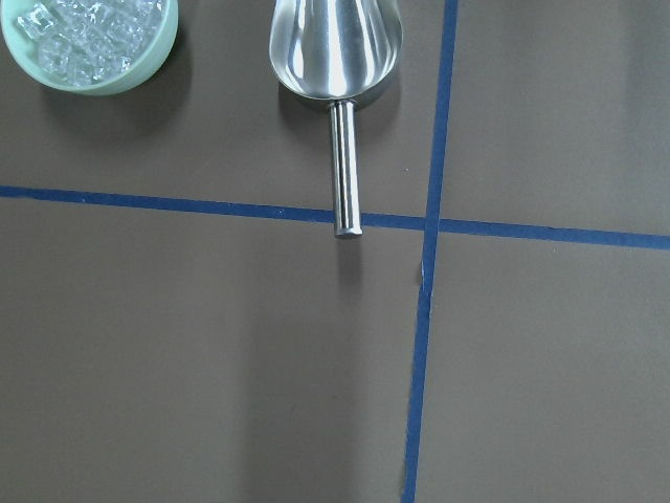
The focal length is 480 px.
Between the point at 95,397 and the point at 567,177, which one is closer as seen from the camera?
the point at 567,177

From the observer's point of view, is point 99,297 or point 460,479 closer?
point 460,479

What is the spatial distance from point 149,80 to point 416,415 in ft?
1.135

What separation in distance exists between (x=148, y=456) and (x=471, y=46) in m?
0.412

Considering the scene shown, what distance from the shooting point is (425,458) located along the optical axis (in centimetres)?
36.2

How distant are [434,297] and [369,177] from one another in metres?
0.105

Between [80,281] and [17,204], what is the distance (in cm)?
8.9

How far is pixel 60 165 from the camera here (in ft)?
1.346

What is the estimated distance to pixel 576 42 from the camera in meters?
0.365

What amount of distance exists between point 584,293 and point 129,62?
1.250 feet

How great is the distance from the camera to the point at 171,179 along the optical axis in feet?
1.305

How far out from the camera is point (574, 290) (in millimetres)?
356

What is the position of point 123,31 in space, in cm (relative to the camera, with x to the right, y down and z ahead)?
(-16.3, -16.7, 36.9)

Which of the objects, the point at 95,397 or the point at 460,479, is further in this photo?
the point at 95,397

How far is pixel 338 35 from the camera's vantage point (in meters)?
0.363

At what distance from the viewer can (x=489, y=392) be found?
35.9 cm

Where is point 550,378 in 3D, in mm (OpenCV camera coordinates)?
(157, 95, 355)

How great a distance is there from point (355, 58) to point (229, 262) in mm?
184

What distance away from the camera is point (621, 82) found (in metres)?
0.360

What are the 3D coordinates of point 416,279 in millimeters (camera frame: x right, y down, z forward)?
(61, 22, 370)

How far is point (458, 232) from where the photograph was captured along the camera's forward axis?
36.8 centimetres
